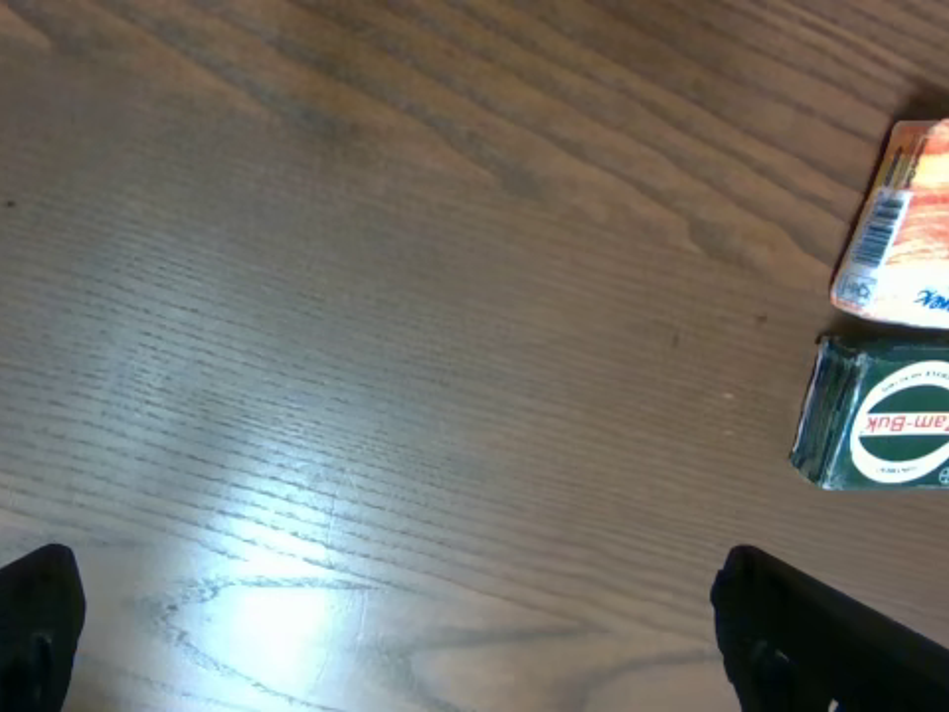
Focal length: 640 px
Tell me the up/down offset of the orange pack seen at (932,222) relative to the end effector's line of sight in the wrist image. Give it in inches. Digits only. Positive means down.
-0.5

Figure out whether the Zam-Buk box seen at (902,418) lies left or right of the hand.
right

Should the end effector go left or right so it's aligned with the orange pack seen at (932,222)?
right

